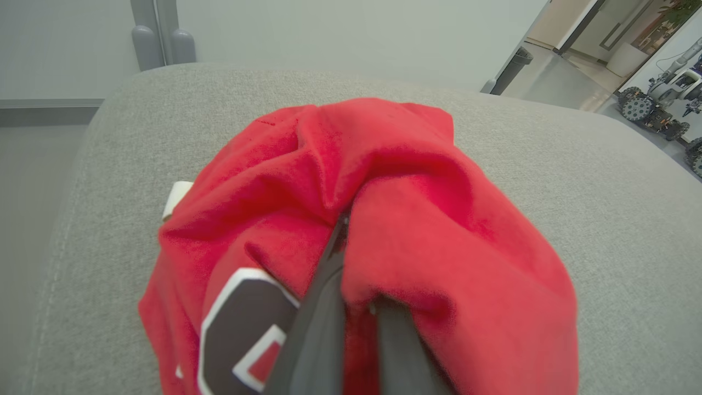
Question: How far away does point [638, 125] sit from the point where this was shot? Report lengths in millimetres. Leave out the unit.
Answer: 2183

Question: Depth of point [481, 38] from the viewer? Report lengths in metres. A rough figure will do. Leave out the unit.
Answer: 0.79

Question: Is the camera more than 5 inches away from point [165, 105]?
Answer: yes

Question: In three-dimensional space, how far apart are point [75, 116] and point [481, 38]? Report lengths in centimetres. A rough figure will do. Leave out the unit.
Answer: 108

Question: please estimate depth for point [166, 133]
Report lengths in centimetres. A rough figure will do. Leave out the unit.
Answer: 20

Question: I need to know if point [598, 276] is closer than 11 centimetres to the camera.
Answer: no

